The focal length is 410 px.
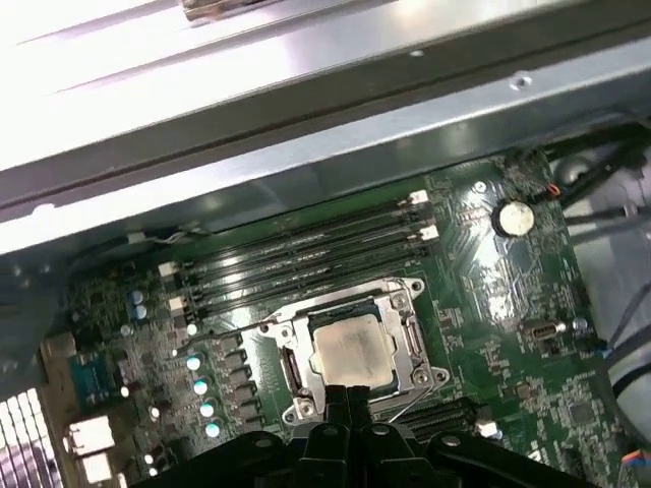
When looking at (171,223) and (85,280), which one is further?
(85,280)

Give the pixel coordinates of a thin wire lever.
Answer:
(401, 413)

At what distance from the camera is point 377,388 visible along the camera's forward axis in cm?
23.6

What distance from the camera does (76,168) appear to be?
94mm

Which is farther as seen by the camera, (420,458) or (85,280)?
(85,280)

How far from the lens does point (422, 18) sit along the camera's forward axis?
26.4 centimetres

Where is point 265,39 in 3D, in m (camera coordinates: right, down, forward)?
(-0.038, -0.140, 0.267)

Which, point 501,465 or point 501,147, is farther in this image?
point 501,147

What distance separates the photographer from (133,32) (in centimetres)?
27.0

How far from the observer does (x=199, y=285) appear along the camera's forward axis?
0.240 meters

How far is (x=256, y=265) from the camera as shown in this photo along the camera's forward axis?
241 millimetres

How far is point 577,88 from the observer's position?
93mm

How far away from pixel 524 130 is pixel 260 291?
0.548 feet

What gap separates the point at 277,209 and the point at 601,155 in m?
0.205

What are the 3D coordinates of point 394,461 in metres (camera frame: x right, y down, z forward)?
(0.017, 0.051, 0.096)

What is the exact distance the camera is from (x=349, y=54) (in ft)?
0.876

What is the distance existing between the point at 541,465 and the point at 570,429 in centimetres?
18.2

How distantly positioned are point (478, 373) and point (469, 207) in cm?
9.9
